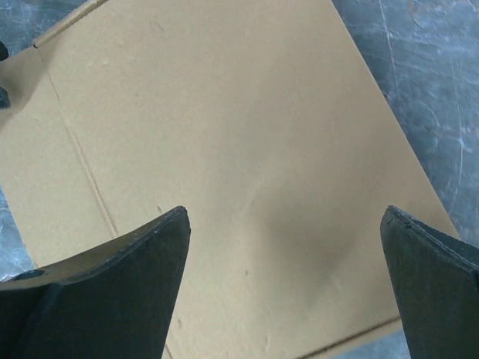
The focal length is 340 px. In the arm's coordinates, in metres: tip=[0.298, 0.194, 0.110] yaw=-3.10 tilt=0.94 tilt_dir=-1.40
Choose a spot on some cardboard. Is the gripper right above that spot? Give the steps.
Cardboard: at (199, 102)
Going straight down, the gripper lands at: (297, 207)
Error right in the picture: about -0.059 m
Error up in the picture: about 0.063 m
Picture right, in the arm's axes = (cos(yaw), sin(yaw)) = (cos(-3.10), sin(-3.10)) = (-0.999, -0.042)
Picture up, in the arm's axes = (-sin(yaw), cos(yaw)) = (0.042, -0.999)
Move = error right * picture right + error up * picture up = -0.059 * (-0.999, -0.042) + 0.063 * (0.042, -0.999) = (0.062, -0.060) m
Goal = tip + move = (0.298, 0.194) + (0.062, -0.060) = (0.360, 0.134) m
Length of the move = sqrt(0.062^2 + (-0.060)^2) = 0.086 m
Lined up (within 0.02 m)? 0.086 >= 0.02, so no
